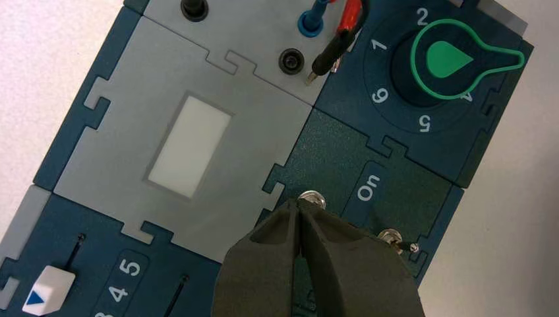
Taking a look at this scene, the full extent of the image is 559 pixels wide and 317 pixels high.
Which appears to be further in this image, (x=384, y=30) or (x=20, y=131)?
(x=384, y=30)

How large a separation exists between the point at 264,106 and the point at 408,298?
11.3cm

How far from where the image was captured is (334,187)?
16.2 cm

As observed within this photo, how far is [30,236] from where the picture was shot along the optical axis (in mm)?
141

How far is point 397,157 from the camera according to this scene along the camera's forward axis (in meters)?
0.17

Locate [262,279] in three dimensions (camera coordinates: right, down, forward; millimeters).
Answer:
(-4, 29, 71)

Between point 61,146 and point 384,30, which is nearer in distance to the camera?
point 61,146

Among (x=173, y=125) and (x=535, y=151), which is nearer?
(x=173, y=125)

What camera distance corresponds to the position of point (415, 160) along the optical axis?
16.8 cm

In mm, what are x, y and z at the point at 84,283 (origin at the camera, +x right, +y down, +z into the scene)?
(-100, 63, 145)

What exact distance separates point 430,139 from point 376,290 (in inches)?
5.02

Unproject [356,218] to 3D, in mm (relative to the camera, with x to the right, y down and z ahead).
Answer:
(45, 33, 165)

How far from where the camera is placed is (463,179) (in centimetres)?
17.3

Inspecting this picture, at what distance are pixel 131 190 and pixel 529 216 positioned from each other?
24.5 cm

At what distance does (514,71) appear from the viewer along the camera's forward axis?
17.4cm

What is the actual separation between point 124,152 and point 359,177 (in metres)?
0.13

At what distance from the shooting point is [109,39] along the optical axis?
14.1cm

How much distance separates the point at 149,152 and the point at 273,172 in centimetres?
6.5

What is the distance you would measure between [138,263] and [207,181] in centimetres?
5.5

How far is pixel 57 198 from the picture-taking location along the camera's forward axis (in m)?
0.14

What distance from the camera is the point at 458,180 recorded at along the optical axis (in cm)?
17.2
